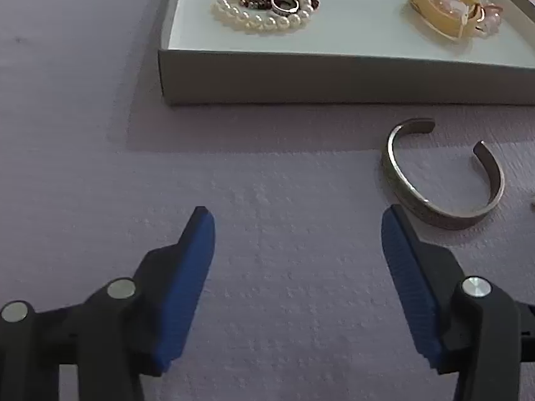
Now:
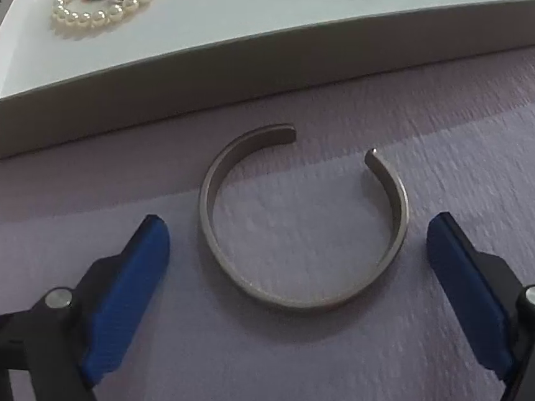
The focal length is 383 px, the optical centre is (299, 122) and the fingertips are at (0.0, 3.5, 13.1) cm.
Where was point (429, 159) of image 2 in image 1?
[505, 158]
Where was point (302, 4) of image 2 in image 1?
[419, 50]
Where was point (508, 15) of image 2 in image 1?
out of view
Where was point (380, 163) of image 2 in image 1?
[487, 150]
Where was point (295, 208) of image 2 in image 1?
[437, 171]
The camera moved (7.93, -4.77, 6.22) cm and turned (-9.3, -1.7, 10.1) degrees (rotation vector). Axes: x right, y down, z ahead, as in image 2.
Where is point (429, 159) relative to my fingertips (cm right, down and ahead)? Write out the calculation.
Match in image 1: (505, 158)
Lens distortion: large, but it mostly cancels out here
Corrected for the turn = (505, 158) rotated by (9.3, 1.7, -10.1) degrees = (519, 58)
Disparity in y = 58 − 159 = -101 px
Pixels from centre = 58 − 122 = -64 px
Depth = (focal length × move down − pixels from centre × move ahead) ÷ disparity = (383 × (-4.77) − (-64) × 6.22) ÷ (-101) = (-1826.91 − (-398.08)) ÷ (-101) = -1428.83 ÷ (-101) = 14.1 cm
Right of the camera ≈ 5.0 cm
Down from the camera ≈ 1.5 cm
From the fingertips = (right, down, depth) − fingertips = (5.0, 1.5, 14.1) − (0.0, 3.5, 13.1) = (5.0, -2.0, 1.0) cm
Between the fingers? no
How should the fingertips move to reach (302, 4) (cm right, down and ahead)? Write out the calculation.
Match in image 1: (419, 50)
Lens distortion: small
Corrected for the turn = (419, 50) rotated by (9.3, 1.7, -10.1) degrees = (417, -40)
Disparity in x = 417 − 302 = 115 px
Pixels from centre = 417 − 299 = 118 px
Depth = (focal length × move right − pixels from centre × move ahead) ÷ disparity = (383 × 7.93 − 118 × 6.22) ÷ 115 = (3037.19 − 733.96) ÷ 115 = 2303.23 ÷ 115 = 20.0 cm
Right of the camera ≈ 0.2 cm
Down from the camera ≈ -6.4 cm
From the fingertips = (right, down, depth) − fingertips = (0.2, -6.4, 20.0) − (0.0, 3.5, 13.1) = (0.2, -9.9, 6.9) cm
Between the fingers? no
